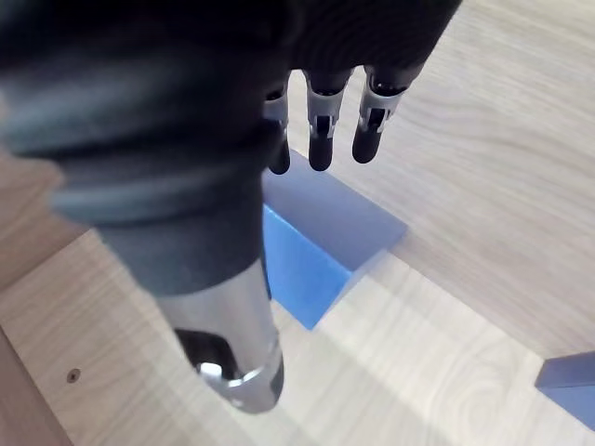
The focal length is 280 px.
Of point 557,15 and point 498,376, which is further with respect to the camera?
point 498,376

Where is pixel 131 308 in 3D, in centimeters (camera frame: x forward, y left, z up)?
(36.8, 20.5, -9.8)

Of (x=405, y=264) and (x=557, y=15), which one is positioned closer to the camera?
(x=557, y=15)

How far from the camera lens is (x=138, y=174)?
0.04 metres

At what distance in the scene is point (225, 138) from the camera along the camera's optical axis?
46 millimetres

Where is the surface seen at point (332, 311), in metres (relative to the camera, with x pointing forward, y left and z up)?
(0.348, -0.054, -0.097)

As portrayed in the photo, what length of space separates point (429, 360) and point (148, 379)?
323mm

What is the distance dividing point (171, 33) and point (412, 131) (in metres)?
0.21

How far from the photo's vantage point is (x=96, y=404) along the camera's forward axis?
1.077 feet

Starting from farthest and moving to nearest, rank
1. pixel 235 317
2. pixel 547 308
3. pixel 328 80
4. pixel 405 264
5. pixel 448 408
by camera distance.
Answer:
pixel 405 264 → pixel 448 408 → pixel 547 308 → pixel 328 80 → pixel 235 317

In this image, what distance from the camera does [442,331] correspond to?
33.1 cm

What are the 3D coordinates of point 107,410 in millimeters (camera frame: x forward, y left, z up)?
(324, 210, -204)

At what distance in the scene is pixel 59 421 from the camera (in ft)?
1.06

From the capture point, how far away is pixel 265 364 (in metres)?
0.07

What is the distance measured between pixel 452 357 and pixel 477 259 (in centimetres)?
12.9

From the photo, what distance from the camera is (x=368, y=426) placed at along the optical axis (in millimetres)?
292

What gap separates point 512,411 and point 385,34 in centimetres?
38.9

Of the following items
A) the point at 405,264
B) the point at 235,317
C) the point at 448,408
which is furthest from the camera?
the point at 405,264

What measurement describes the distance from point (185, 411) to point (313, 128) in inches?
12.71

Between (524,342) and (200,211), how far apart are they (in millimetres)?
393

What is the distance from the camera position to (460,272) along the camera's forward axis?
0.29 metres

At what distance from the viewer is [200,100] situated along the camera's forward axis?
1.63 inches
